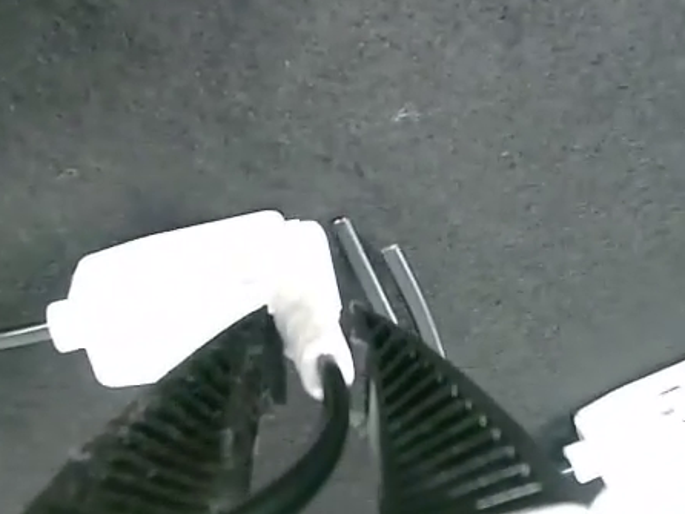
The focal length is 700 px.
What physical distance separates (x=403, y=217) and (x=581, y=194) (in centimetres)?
5.3

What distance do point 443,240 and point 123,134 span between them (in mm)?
87

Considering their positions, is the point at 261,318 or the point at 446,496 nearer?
the point at 446,496

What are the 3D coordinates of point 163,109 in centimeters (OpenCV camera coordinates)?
(-3.9, -3.2, 14.9)

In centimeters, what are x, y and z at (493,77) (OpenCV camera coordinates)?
(3.7, -4.4, 16.8)

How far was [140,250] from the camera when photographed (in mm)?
159

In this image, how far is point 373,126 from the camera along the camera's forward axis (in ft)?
0.54

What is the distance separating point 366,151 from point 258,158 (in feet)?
0.09

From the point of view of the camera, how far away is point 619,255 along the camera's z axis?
211 mm

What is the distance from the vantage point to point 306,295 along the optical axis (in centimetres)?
13.4

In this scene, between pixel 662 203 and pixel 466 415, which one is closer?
pixel 466 415

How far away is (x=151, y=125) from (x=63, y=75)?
20 mm

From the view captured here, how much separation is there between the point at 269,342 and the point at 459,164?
3.10 inches

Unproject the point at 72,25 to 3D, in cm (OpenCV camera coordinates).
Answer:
(-5.3, -4.6, 13.6)

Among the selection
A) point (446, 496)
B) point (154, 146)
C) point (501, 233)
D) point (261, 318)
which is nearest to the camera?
point (446, 496)

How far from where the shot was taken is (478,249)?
0.19 m

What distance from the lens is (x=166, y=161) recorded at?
0.509ft

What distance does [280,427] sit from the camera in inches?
7.91

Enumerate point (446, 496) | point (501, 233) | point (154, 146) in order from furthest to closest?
point (501, 233), point (154, 146), point (446, 496)

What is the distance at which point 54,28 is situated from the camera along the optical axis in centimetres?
13.5

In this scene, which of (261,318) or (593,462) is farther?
(593,462)

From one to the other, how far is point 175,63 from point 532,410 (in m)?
0.16

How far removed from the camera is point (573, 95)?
177 mm
